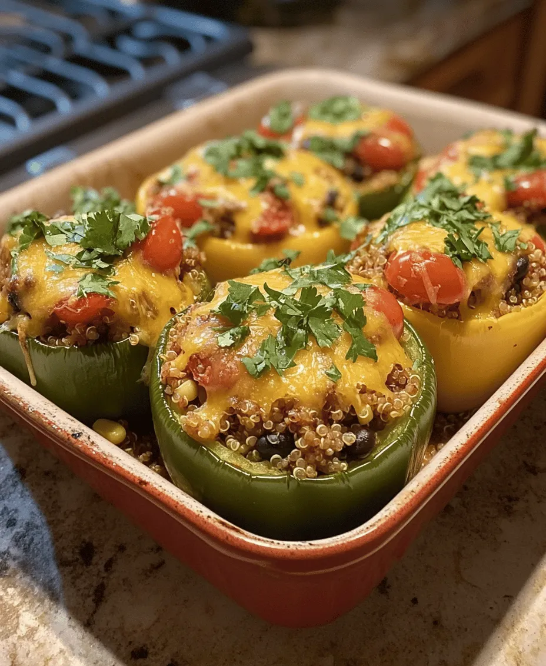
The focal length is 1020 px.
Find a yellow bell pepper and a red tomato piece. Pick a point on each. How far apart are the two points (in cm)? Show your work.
Yellow bell pepper: pixel (250, 210), depth ≈ 41.0 cm
Red tomato piece: pixel (425, 277), depth ≈ 33.4 cm
Difference in the image plane ≈ 6.7 cm
Depth difference = 41.0 - 33.4 = 7.6 cm
Total distance = √(difference in the image plane² + depth difference²) = √(6.7² + 7.6²) = 10.1 cm
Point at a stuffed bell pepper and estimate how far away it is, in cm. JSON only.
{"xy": [292, 399], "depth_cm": 30.0}
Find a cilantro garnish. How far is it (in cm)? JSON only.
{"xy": [298, 316], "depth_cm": 31.1}
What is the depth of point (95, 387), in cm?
33.9
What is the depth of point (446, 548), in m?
0.33
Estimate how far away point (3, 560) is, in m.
0.33
